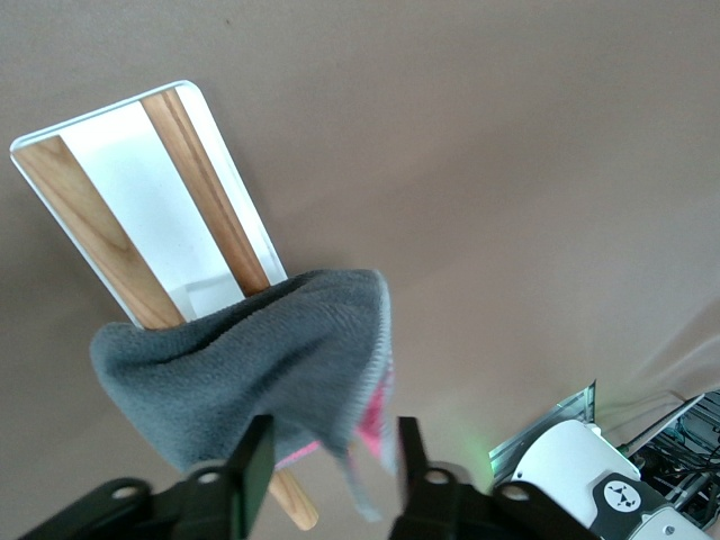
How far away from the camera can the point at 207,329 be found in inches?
7.55

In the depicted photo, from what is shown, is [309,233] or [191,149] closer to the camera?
[191,149]

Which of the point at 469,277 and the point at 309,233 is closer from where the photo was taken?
the point at 309,233

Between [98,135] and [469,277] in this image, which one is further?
[469,277]

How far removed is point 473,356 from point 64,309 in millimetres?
368

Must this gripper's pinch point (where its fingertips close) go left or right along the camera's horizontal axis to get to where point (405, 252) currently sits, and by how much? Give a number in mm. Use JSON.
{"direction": "right", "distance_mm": 46}

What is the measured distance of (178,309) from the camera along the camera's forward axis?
27.6cm

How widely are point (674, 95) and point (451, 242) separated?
310mm

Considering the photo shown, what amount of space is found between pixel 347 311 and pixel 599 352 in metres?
0.522

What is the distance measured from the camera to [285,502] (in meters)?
0.240

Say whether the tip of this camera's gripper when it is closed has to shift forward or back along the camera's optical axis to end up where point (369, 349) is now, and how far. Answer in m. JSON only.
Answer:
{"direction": "forward", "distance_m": 0.020}

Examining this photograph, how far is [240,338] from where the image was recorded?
7.19 inches

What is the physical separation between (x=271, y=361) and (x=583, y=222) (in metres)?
0.412

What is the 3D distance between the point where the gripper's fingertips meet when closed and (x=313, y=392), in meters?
0.022

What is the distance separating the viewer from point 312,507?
252 mm

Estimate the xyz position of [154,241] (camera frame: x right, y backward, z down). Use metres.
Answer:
(-0.131, -0.273, -0.021)

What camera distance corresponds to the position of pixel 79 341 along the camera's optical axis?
278mm

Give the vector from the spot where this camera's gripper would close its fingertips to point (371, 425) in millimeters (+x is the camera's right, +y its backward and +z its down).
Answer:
(14, -15, 0)

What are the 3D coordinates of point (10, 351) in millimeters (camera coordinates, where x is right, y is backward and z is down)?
(-214, -262, 46)

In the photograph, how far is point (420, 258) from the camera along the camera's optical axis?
384 mm

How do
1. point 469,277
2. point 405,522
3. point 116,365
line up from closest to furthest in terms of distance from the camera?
point 405,522
point 116,365
point 469,277

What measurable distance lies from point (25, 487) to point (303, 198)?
275mm

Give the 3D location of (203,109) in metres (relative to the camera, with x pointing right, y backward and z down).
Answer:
(-0.095, -0.257, -0.098)

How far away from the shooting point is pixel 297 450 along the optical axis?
18.1 cm

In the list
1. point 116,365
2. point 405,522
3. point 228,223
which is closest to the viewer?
point 405,522

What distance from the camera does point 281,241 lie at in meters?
0.318

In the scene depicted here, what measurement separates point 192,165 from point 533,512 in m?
0.167
